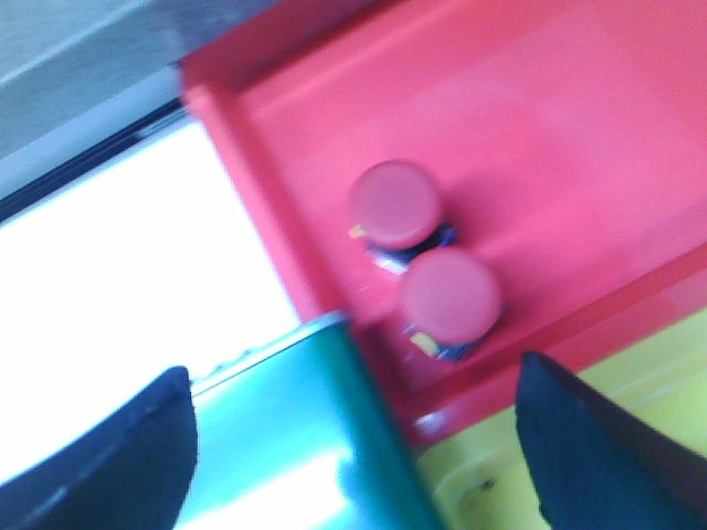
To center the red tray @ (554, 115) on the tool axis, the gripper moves 104 millimeters to the right and 37 millimeters up.
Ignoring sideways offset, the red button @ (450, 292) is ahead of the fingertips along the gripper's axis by 87 millimeters.
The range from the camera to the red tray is 292 millimeters.
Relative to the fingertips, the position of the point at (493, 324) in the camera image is higher.
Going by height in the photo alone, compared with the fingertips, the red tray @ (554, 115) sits higher.
